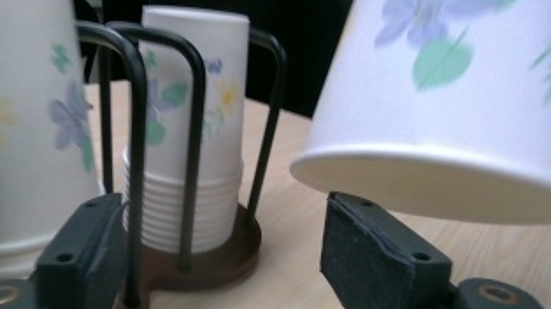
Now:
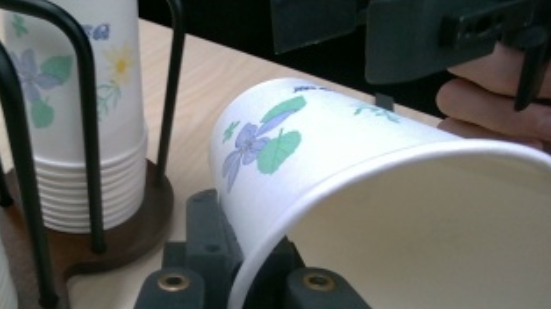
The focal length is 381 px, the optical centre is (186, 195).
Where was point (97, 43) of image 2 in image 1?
[210, 75]
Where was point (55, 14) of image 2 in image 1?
[182, 45]
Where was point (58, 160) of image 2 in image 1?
[162, 176]
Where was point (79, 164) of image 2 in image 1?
[180, 181]
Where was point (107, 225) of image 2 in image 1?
[195, 249]
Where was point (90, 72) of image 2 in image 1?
[201, 93]
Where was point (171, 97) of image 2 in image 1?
[268, 138]
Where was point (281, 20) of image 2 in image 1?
hidden
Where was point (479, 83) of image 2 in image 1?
out of view
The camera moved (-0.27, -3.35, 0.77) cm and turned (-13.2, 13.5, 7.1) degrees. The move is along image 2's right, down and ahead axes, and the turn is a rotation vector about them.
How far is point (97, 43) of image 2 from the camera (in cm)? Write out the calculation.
Match in image 1: (210, 75)
Lens distortion: small
Without the rotation = (210, 75) rotated by (13.2, -13.5, -7.1) degrees = (94, -31)
Parallax in y = -31 − 43 = -74 px
Pixels from centre = -31 − 195 = -226 px
Depth = (focal length × move down − pixels from centre × move ahead) ÷ parallax = (381 × (-3.35) − (-226) × 0.77) ÷ (-74) = (-1276.35 − (-174.02)) ÷ (-74) = -1102.33 ÷ (-74) = 14.9 cm
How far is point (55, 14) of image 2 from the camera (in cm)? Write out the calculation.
Match in image 1: (182, 45)
Lens distortion: small
Without the rotation = (182, 45) rotated by (13.2, -13.5, -7.1) degrees = (55, -70)
Parallax in y = -70 − 14 = -84 px
Pixels from centre = -70 − 195 = -265 px
Depth = (focal length × move down − pixels from centre × move ahead) ÷ parallax = (381 × (-3.35) − (-265) × 0.77) ÷ (-84) = (-1276.35 − (-204.05)) ÷ (-84) = -1072.3 ÷ (-84) = 12.8 cm
